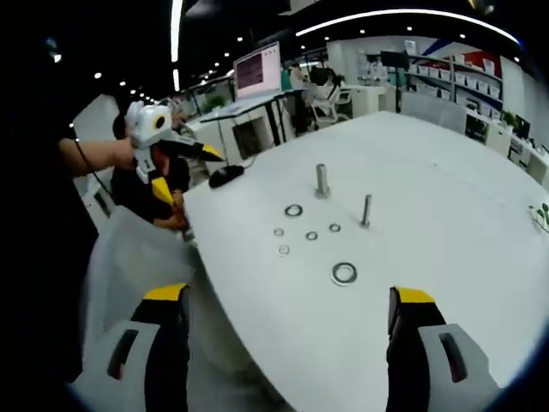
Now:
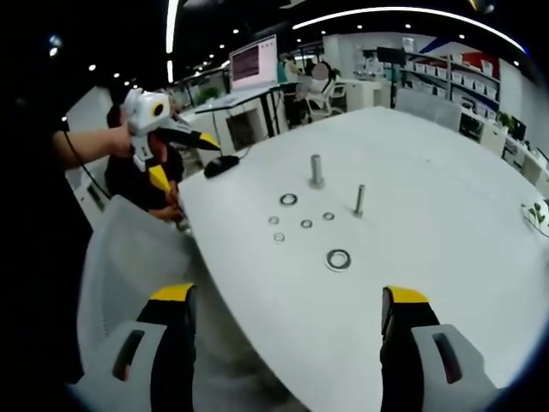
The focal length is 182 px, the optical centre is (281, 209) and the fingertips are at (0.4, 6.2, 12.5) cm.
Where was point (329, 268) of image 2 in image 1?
[335, 282]
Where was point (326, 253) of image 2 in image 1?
[331, 267]
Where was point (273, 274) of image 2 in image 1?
[277, 287]
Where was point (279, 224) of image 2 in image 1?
[284, 236]
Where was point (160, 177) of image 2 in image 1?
[163, 189]
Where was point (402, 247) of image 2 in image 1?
[410, 257]
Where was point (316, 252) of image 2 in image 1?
[321, 266]
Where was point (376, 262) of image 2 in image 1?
[382, 274]
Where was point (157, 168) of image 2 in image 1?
[160, 180]
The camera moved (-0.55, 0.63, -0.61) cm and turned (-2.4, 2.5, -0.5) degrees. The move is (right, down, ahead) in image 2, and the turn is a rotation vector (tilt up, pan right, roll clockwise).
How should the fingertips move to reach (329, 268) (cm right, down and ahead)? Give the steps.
Same point in image 1: (335, 282)
Lens distortion: small
Without the rotation = (335, 282) rotated by (2.4, -2.5, 0.5) degrees = (325, 273)
Disparity in y = 273 - 268 = 5 px, too small to triangulate
Estimated depth: about 23.4 cm
Right of the camera: about 6.6 cm
Down from the camera: about 8.0 cm
From the fingertips = (right, down, depth) - fingertips = (6.6, 8.0, 23.4) - (0.4, 6.2, 12.5) = (6.2, 1.8, 10.9) cm
Between the fingers? no
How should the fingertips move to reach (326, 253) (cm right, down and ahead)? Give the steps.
Same point in image 1: (331, 267)
Lens distortion: small
Without the rotation = (331, 267) rotated by (2.4, -2.5, 0.5) degrees = (322, 259)
Disparity in y = 259 - 253 = 6 px, too small to triangulate
Estimated depth: about 25.2 cm
Right of the camera: about 6.5 cm
Down from the camera: about 6.4 cm
From the fingertips = (right, down, depth) - fingertips = (6.5, 6.4, 25.2) - (0.4, 6.2, 12.5) = (6.1, 0.2, 12.7) cm
Between the fingers? no
